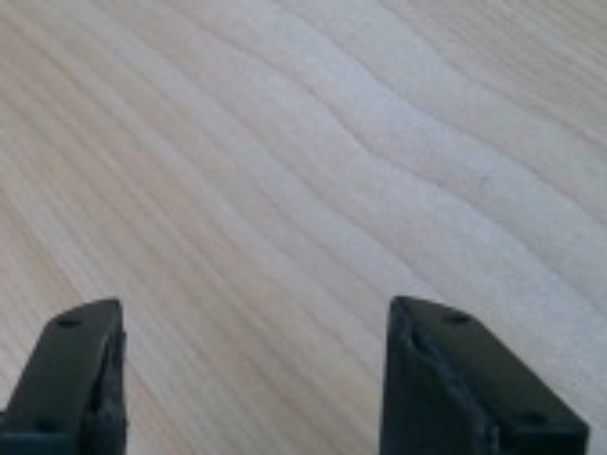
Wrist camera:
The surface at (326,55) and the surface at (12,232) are 83 millimeters apart.
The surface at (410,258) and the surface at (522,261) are 22 millimeters apart.
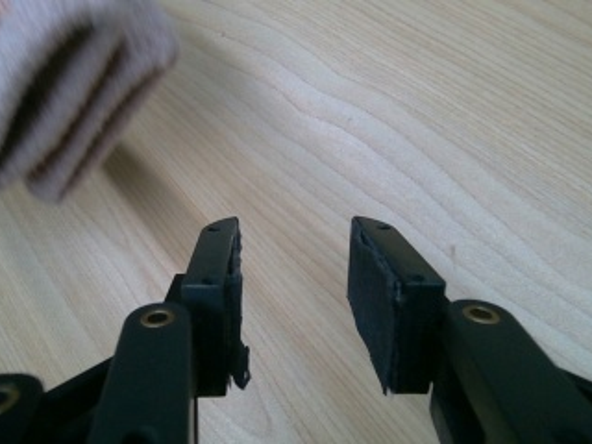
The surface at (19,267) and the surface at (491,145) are 229 millimeters apart.
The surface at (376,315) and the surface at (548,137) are 144 millimeters apart.
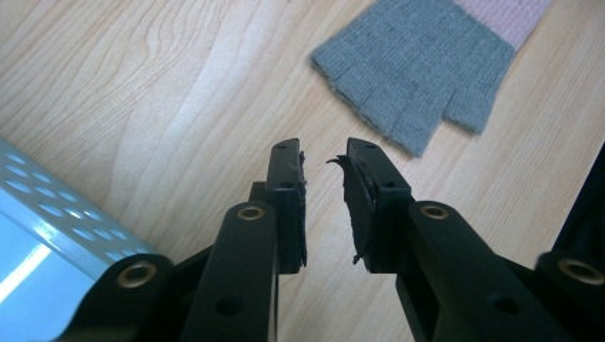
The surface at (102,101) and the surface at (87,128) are 17 millimeters apart.
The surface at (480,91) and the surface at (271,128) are 144 millimeters apart.
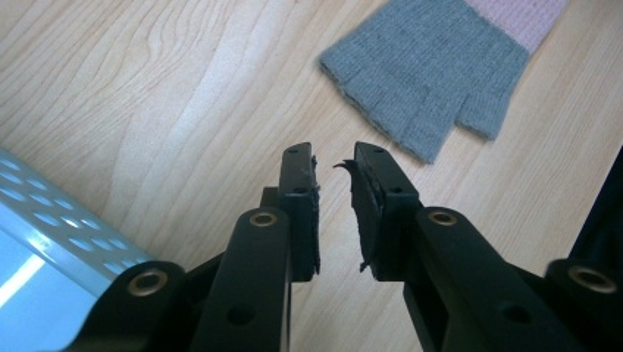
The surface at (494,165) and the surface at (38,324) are 261 millimeters apart.
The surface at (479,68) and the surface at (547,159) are 74 millimeters apart.
